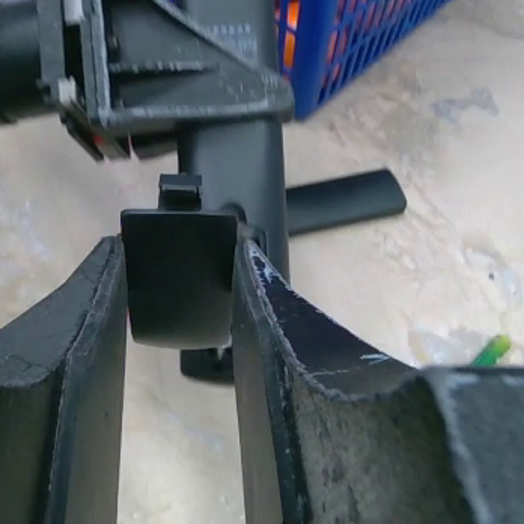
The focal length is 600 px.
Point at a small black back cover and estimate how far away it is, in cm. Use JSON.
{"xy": [175, 295], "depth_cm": 15.9}
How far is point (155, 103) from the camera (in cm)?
25.4
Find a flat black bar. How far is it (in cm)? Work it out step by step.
Location: (345, 199)
Edges: (339, 178), (349, 223)
Size in pixels = sqrt((349 - 339)^2 + (223 - 178)^2) = 46 px
Actual size ≈ 3.5 cm
Depth = focal length * actual size / size in pixels = 600 * 3.5 / 46 = 45.7 cm
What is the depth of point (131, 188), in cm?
46.2
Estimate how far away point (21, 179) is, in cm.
47.4
